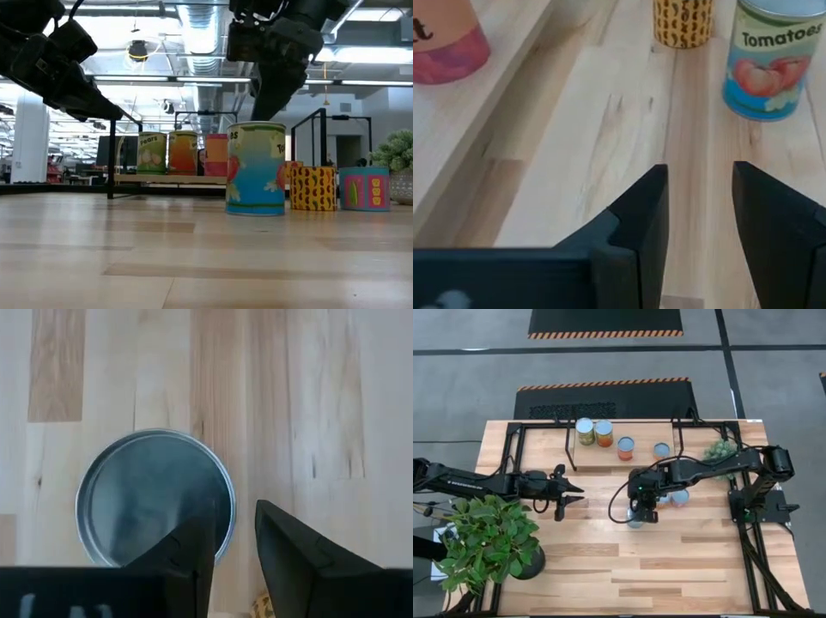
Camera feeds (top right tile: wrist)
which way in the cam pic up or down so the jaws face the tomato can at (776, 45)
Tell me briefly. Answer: Direction: up.
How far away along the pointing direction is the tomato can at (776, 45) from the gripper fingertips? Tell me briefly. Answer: 15.0 cm or so.
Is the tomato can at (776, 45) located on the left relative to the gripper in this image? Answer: No.
